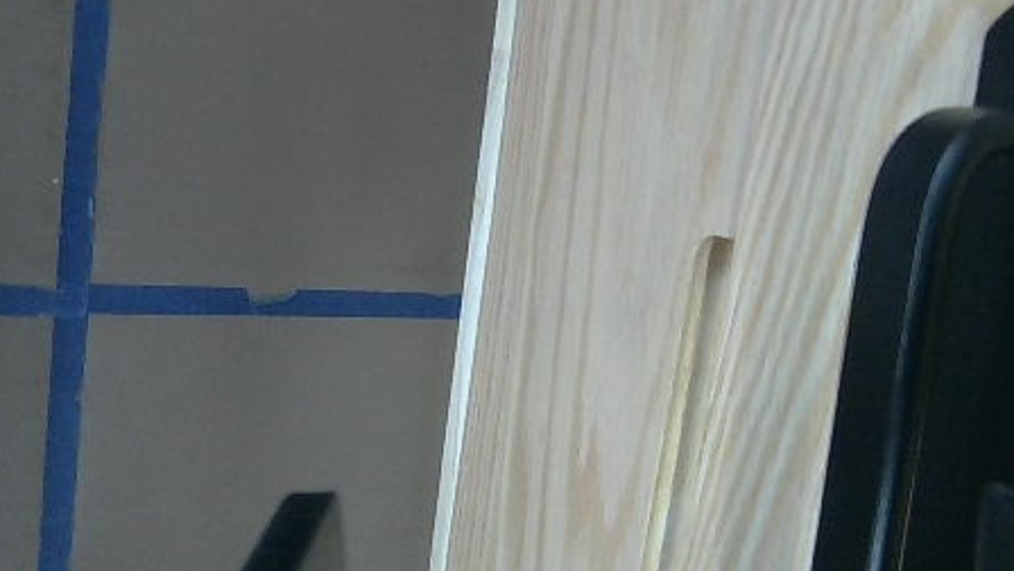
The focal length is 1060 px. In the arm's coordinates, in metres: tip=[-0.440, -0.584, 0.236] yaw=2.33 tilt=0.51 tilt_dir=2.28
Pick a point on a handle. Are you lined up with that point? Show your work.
Handle: at (904, 474)
Where the gripper would land: (297, 250)
Error right in the image ≈ 0.030 m
Error up in the image ≈ 0.009 m (measured parallel to the ground, though from here the point appears below the landing spot)
Image right, in the arm's axes = (cos(yaw), sin(yaw)) = (cos(2.33), sin(2.33)) = (-0.688, 0.725)
Image up, in the arm's axes = (-sin(yaw), cos(yaw)) = (-0.725, -0.688)
Move = error right * image right + error up * image up = 0.030 * (-0.688, 0.725) + 0.009 * (-0.725, -0.688) = (-0.027, 0.016) m
Target = tip + move = (-0.440, -0.584) + (-0.027, 0.016) = (-0.467, -0.568) m
Distance to move = sqrt((-0.027)^2 + 0.016^2) = 0.031 m
Lined up (within 0.02 m)? 0.031 >= 0.02, so no
